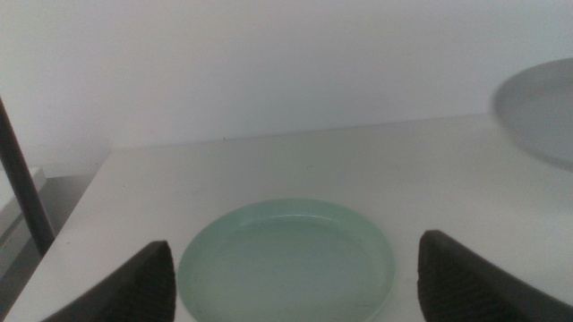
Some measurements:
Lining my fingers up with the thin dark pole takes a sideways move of 269mm left.
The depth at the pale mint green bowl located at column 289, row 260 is 377mm.
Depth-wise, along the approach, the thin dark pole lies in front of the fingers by 271mm.
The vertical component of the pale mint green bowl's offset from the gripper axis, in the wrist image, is 155mm down.
